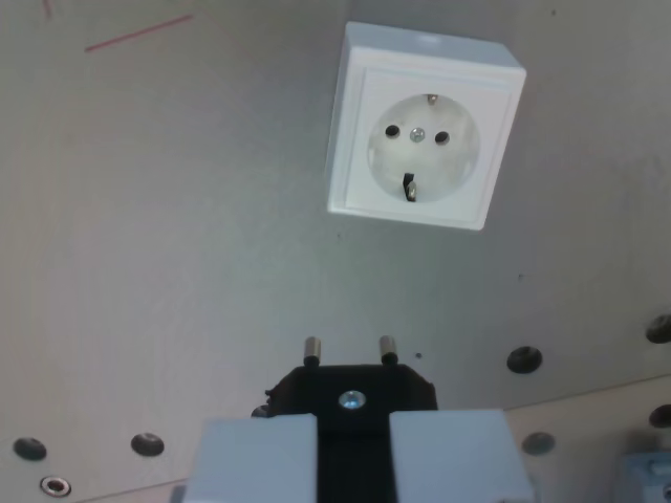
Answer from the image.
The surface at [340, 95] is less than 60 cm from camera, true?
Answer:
Yes
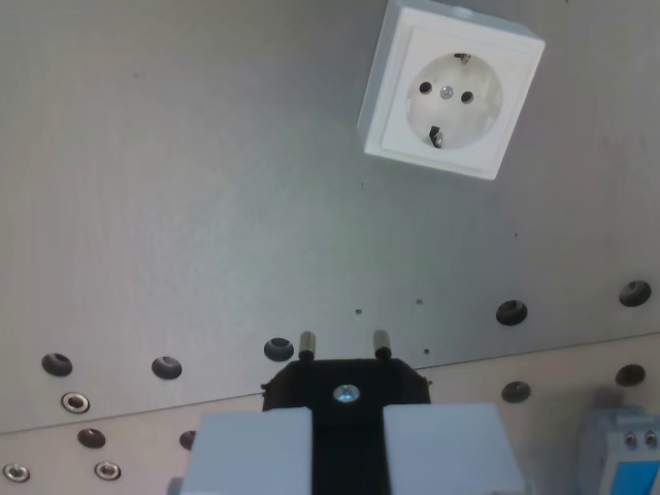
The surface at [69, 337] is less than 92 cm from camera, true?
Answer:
Yes
